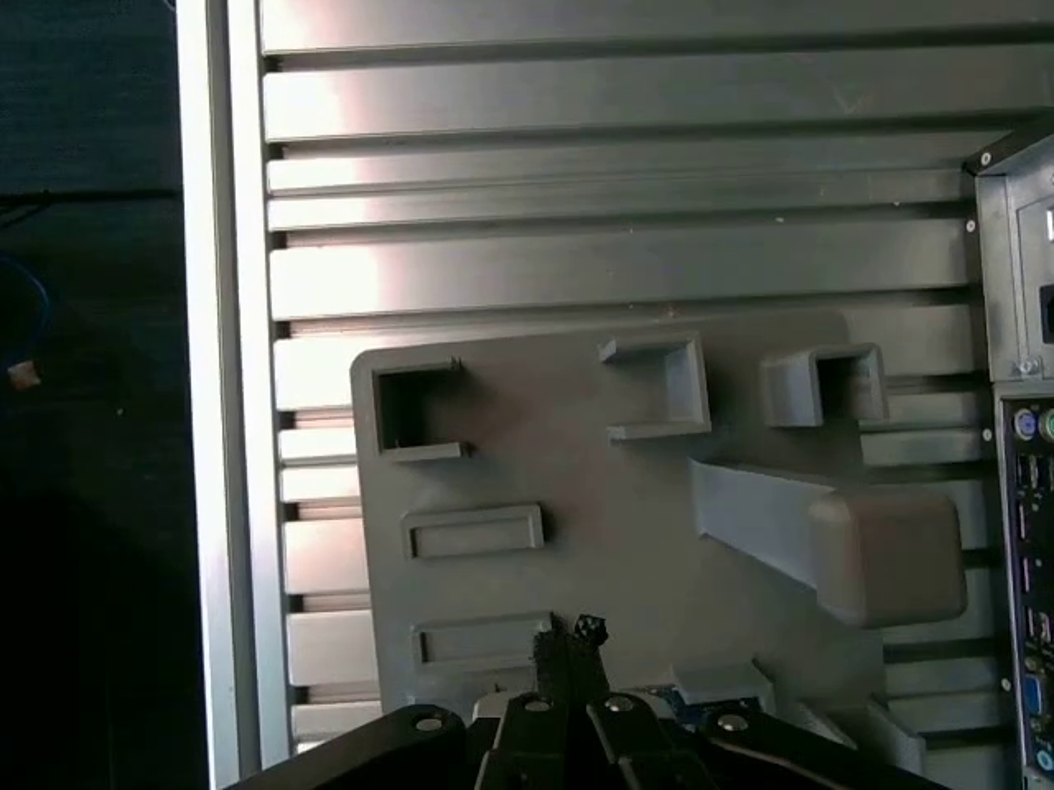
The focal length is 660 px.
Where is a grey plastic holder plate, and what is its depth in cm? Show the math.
Position in the image: (562, 517)
Edge pixels: (598, 330), (632, 684)
Apparent span = sqrt((632 - 598)^2 + (684 - 330)^2) = 356 px
Real span: about 15.2 cm
Depth = focal length * real span / apparent span = 660 * 15.2 / 356 = 28.2 cm
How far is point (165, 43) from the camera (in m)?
1.151
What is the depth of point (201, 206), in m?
0.285
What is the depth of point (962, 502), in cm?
28.9
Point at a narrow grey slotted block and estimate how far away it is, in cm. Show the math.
Position in the image: (817, 385)
Edge pixels: (765, 392), (883, 378)
Apparent span = sqrt((883 - 765)^2 + (392 - 378)^2) = 119 px
Real span: about 4.6 cm
Depth = focal length * real span / apparent span = 660 * 4.6 / 119 = 25.5 cm
